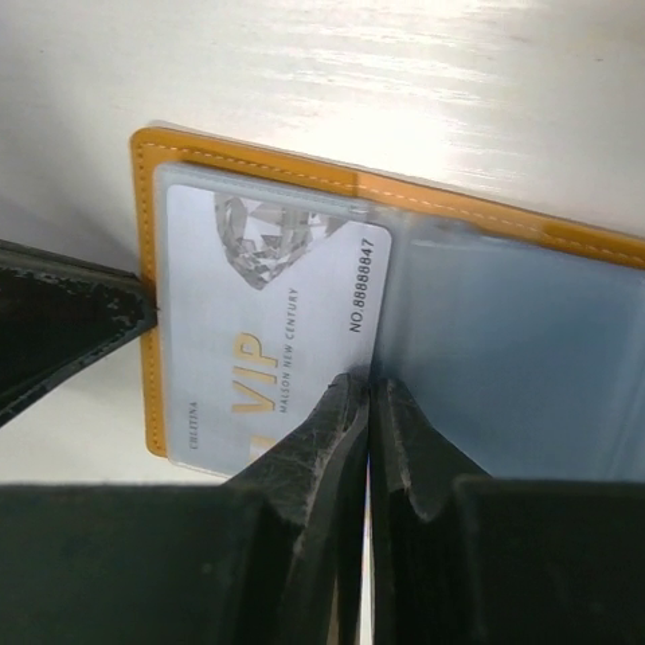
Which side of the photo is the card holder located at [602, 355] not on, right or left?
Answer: left
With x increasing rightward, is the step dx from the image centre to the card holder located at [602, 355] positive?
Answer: yes
